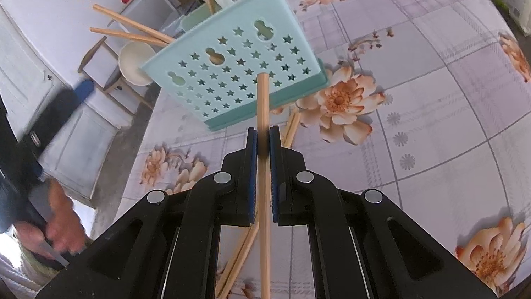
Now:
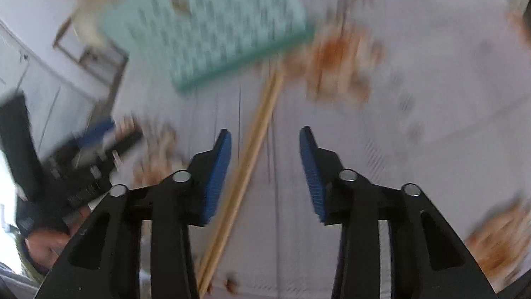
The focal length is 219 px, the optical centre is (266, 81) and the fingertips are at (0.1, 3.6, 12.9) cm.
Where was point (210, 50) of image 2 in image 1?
[240, 93]
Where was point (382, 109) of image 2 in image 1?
[382, 142]
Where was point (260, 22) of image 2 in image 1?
[281, 71]
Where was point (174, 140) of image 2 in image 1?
[205, 168]
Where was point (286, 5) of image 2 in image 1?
[302, 58]
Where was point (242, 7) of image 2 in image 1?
[266, 58]
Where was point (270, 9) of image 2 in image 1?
[289, 61]
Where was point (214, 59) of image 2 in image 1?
[243, 101]
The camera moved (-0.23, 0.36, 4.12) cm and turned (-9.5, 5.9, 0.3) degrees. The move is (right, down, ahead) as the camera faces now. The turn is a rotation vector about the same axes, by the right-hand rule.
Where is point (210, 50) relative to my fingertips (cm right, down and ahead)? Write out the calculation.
In image 1: (240, 93)
Lens distortion: small
Without the rotation = (240, 93) rotated by (9.5, -5.9, -0.3) degrees = (217, 57)
Shift in x = 217 − 210 = 7 px, too small to triangulate
Depth by eye ≈ 21.4 cm
Right of the camera ≈ -5.6 cm
Down from the camera ≈ -3.2 cm
From the fingertips = (right, down, depth) − fingertips = (-5.6, -3.2, 21.4) − (0.1, 3.6, 12.9) = (-5.7, -6.8, 8.5) cm
Would the fingertips close on that exact spot? no
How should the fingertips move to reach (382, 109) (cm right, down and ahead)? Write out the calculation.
In image 1: (382, 142)
Lens distortion: too large to triangulate
Depth by eye ≈ 15.7 cm
Right of the camera ≈ 9.3 cm
Down from the camera ≈ 2.2 cm
From the fingertips = (right, down, depth) − fingertips = (9.3, 2.2, 15.7) − (0.1, 3.6, 12.9) = (9.2, -1.4, 2.8) cm
Would the fingertips close on that exact spot? no
